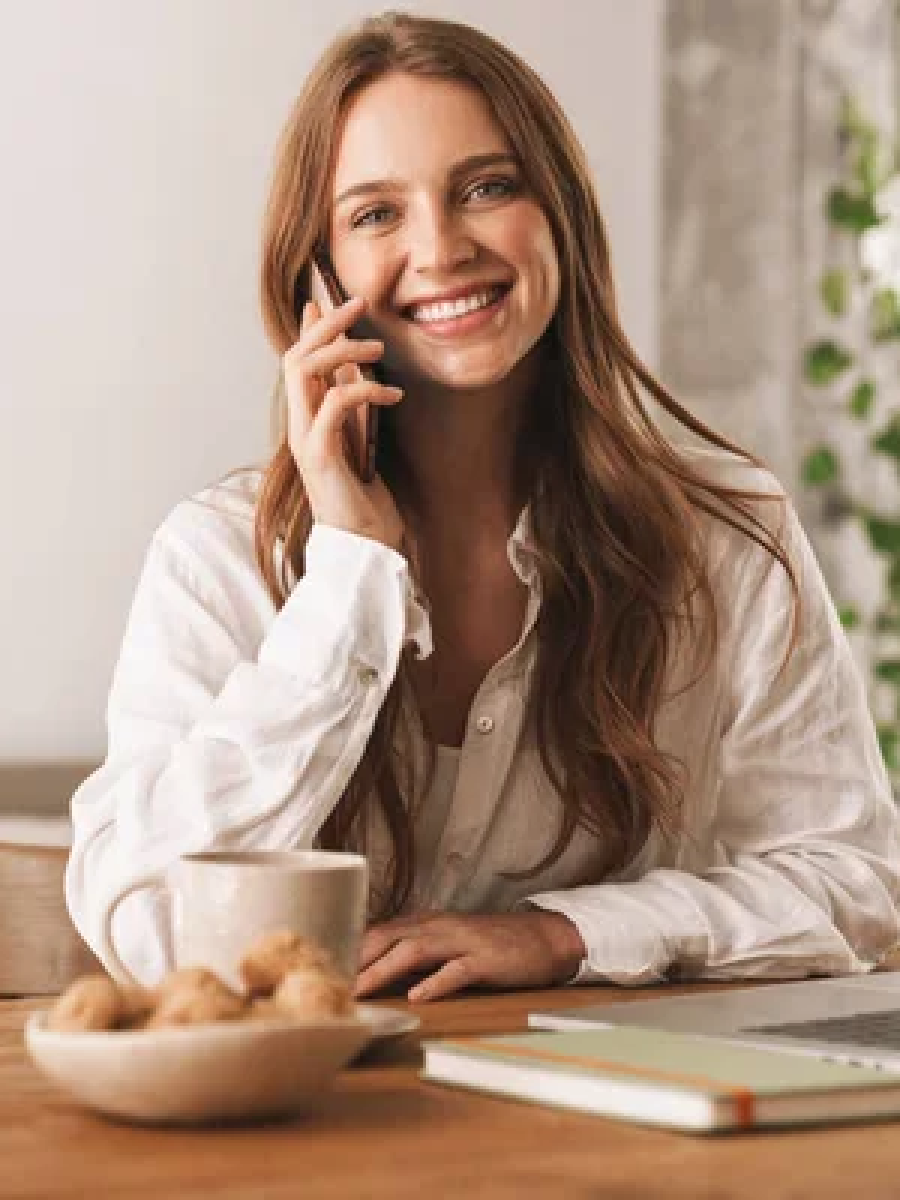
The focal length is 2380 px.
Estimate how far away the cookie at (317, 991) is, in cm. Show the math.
Edges: (269, 1000), (353, 1000)
Actual span ≈ 3.7 cm
Span in the image = 353 − 269 = 84 px
Depth = focal length × actual span ÷ span in the image = 2380 × 3.7 ÷ 84 = 104.8 cm
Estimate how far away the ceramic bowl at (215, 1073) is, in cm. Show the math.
Edges: (23, 1028), (393, 1026)
Actual span ≈ 15.9 cm
Span in the image = √((393 − 23)² + (1028 − 1026)²) = 370 px
Depth = focal length × actual span ÷ span in the image = 2380 × 15.9 ÷ 370 = 102.3 cm
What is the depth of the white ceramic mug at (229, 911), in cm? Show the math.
Edges: (102, 918), (367, 918)
Actual span ≈ 13.2 cm
Span in the image = 367 − 102 = 265 px
Depth = focal length × actual span ÷ span in the image = 2380 × 13.2 ÷ 265 = 118.6 cm
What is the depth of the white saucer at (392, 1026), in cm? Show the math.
Edges: (359, 1019), (421, 1019)
Actual span ≈ 3.3 cm
Span in the image = 421 − 359 = 62 px
Depth = focal length × actual span ÷ span in the image = 2380 × 3.3 ÷ 62 = 126.7 cm
